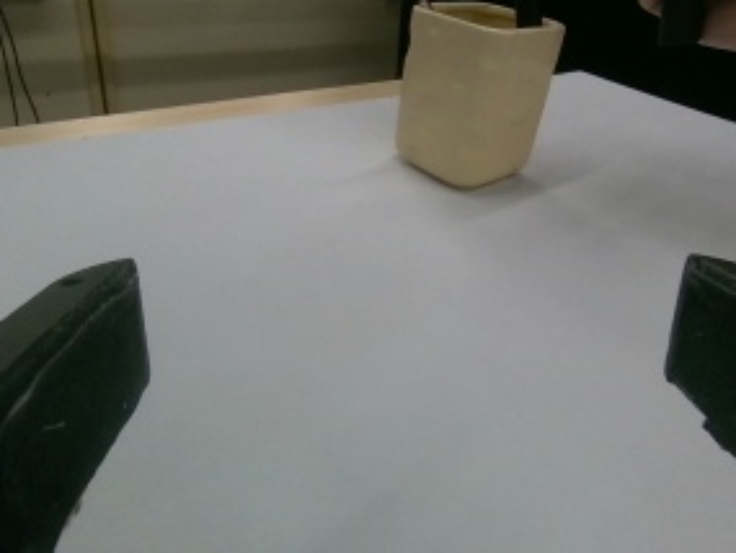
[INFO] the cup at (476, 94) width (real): 10 cm
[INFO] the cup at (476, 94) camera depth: 35 cm
